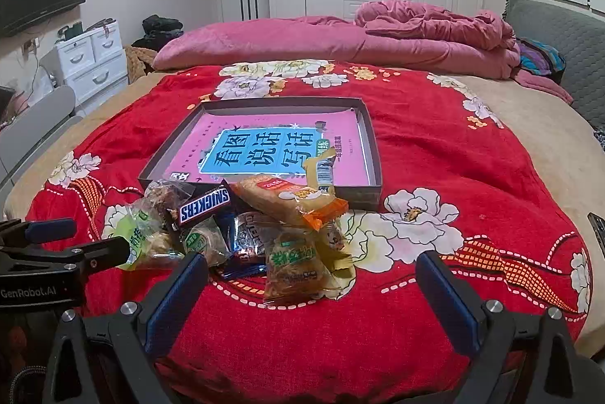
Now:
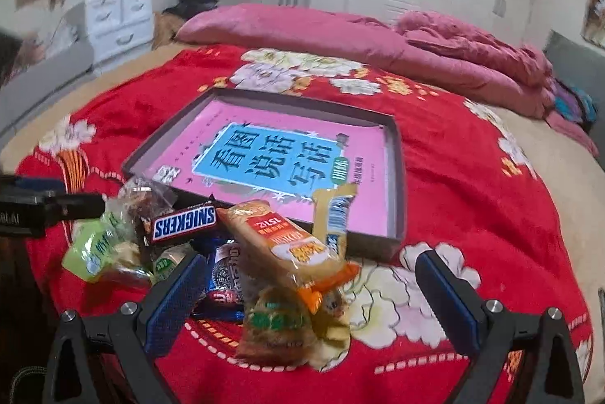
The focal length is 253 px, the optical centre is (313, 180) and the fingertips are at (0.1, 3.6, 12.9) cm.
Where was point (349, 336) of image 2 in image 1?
[354, 266]
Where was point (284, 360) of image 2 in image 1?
[304, 295]
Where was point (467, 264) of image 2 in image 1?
[444, 202]
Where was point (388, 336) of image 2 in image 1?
[387, 263]
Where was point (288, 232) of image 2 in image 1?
[289, 186]
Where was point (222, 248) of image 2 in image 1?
[239, 217]
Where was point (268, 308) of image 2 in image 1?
[284, 247]
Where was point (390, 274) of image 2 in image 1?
[379, 217]
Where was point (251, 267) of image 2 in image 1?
[265, 221]
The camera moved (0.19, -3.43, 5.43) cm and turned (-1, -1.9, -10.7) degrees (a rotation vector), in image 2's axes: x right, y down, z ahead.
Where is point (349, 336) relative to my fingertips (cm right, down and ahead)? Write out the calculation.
Same point in image 1: (354, 266)
Lens distortion: too large to triangulate
Depth ≈ 15.6 cm
Right of the camera ≈ 2.6 cm
Down from the camera ≈ 11.3 cm
From the fingertips = (right, down, depth) - fingertips = (2.6, 11.3, 15.6) - (0.1, 3.6, 12.9) = (2.5, 7.7, 2.7) cm
Would the fingertips close on that exact spot? no
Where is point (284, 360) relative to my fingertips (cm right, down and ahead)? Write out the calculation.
Same point in image 1: (304, 295)
Lens distortion: too large to triangulate
Depth ≈ 13.9 cm
Right of the camera ≈ -2.0 cm
Down from the camera ≈ 12.2 cm
From the fingertips = (right, down, depth) - fingertips = (-2.0, 12.2, 13.9) - (0.1, 3.6, 12.9) = (-2.1, 8.6, 1.0) cm
Would the fingertips close on that exact spot? no
